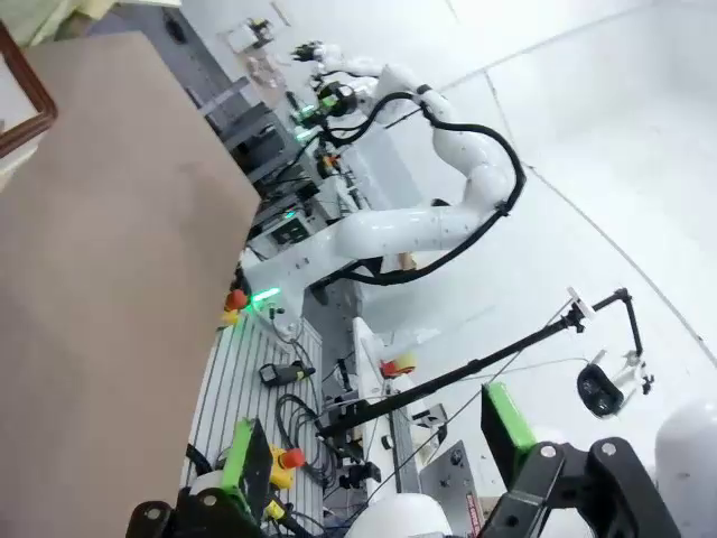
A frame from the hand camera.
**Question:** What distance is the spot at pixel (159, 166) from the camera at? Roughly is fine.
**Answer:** About 0.77 metres from the camera.

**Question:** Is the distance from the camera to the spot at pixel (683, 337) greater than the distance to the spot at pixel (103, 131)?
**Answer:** Yes

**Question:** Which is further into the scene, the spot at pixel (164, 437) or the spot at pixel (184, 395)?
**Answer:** The spot at pixel (184, 395) is the more distant one.

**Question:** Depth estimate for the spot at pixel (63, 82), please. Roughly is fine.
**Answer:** 0.51 metres or so.

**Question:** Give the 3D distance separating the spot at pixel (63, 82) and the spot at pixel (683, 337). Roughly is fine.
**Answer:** It comes to 2.23 metres.

